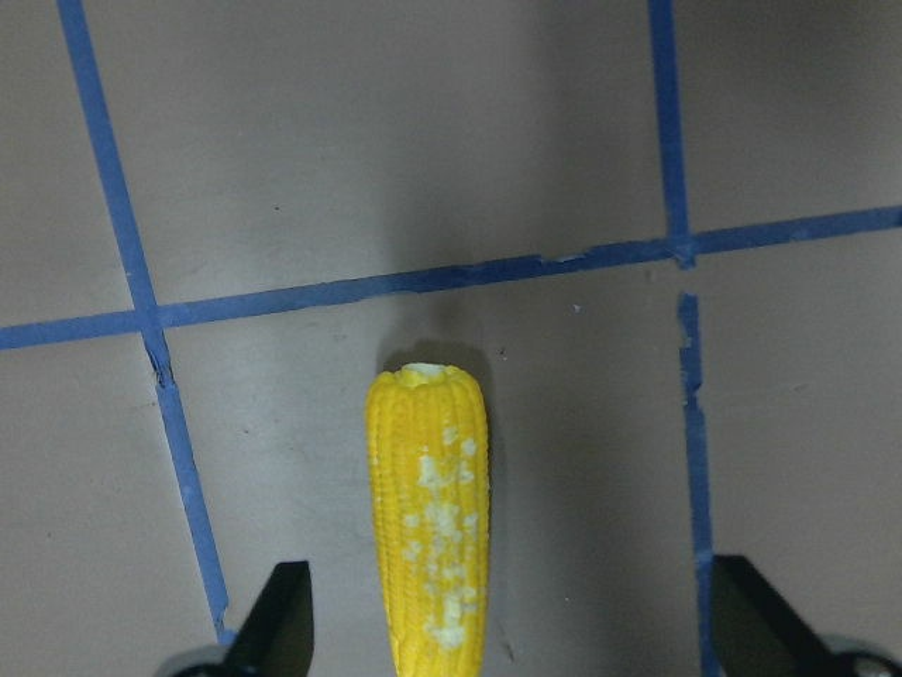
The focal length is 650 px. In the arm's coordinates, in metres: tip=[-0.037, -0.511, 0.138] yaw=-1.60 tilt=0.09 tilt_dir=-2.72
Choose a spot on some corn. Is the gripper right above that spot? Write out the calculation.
Corn: at (427, 430)
Going straight down, the gripper lands at: (477, 433)
Error right in the picture: about -0.019 m
Error up in the picture: about 0.003 m
Picture right, in the arm's axes = (cos(yaw), sin(yaw)) = (cos(-1.60), sin(-1.60)) = (-0.029, -1.000)
Picture up, in the arm's axes = (-sin(yaw), cos(yaw)) = (1.000, -0.029)
Move = error right * picture right + error up * picture up = -0.019 * (-0.029, -1.000) + 0.003 * (1.000, -0.029) = (0.004, 0.019) m
New position = tip + move = (-0.037, -0.511) + (0.004, 0.019) = (-0.033, -0.492) m
Distance to move = sqrt(0.004^2 + 0.019^2) = 0.019 m
Lined up (within 0.02 m)? 0.019 < 0.02, so yes
